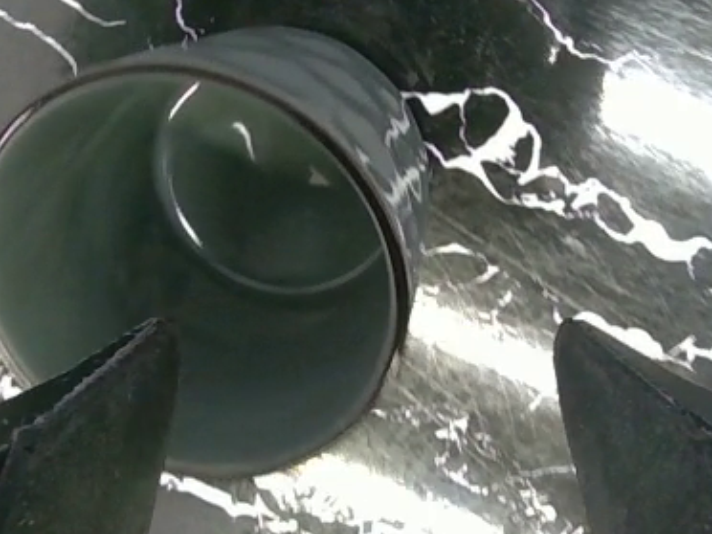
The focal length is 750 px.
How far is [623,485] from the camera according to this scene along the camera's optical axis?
110 mm

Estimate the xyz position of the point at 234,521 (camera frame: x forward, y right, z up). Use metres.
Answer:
(0.287, -0.046, -0.096)

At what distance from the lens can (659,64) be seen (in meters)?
0.196

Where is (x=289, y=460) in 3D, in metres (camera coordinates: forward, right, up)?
(0.159, -0.014, -0.041)

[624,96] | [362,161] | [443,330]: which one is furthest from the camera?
[443,330]

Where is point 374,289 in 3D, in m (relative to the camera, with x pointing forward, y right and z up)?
(0.215, 0.005, -0.006)

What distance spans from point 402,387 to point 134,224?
0.101 meters

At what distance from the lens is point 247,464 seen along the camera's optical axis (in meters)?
0.162

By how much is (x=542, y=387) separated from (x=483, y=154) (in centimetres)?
8.0

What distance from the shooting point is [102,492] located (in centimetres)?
10.9

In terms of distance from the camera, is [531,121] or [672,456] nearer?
[672,456]

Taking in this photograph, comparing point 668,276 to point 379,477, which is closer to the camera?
point 668,276

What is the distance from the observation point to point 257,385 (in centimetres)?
18.9

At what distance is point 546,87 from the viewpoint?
0.666 feet

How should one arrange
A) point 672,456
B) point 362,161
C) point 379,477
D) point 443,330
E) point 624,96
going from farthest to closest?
point 379,477
point 443,330
point 624,96
point 362,161
point 672,456

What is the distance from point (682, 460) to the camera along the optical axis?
0.088 metres

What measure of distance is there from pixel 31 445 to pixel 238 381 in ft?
0.338

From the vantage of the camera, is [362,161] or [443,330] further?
[443,330]

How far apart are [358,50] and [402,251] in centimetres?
8.7

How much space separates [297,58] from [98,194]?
0.224 ft

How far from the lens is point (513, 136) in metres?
0.210

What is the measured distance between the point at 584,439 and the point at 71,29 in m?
0.182

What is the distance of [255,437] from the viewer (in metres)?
0.168
